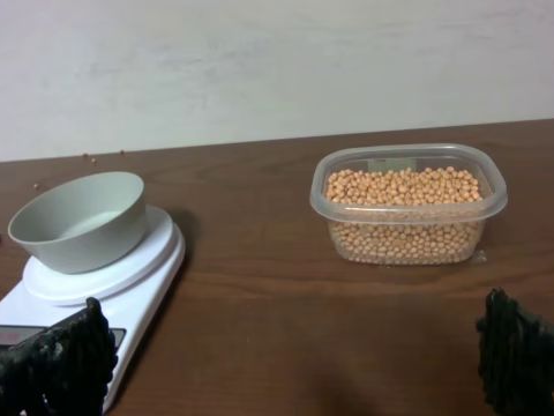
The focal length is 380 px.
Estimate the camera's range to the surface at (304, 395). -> The distance from the camera to the surface at (304, 395) comes out to 25.1 centimetres.
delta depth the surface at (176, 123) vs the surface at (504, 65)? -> In this image, the surface at (176, 123) is behind the surface at (504, 65) by roughly 12.0 centimetres.
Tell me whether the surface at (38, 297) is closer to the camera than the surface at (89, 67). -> yes
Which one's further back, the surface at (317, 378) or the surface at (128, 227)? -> Seen from the camera, of the surface at (317, 378) and the surface at (128, 227) the further one is the surface at (128, 227).
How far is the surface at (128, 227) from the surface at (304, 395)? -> The distance from the surface at (128, 227) to the surface at (304, 395) is 20.3 centimetres.
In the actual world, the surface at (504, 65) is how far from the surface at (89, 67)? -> Straight-line distance, the surface at (504, 65) to the surface at (89, 67): 62.9 centimetres.
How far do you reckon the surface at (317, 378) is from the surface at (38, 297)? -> The actual distance between the surface at (317, 378) and the surface at (38, 297) is close to 25.0 centimetres.
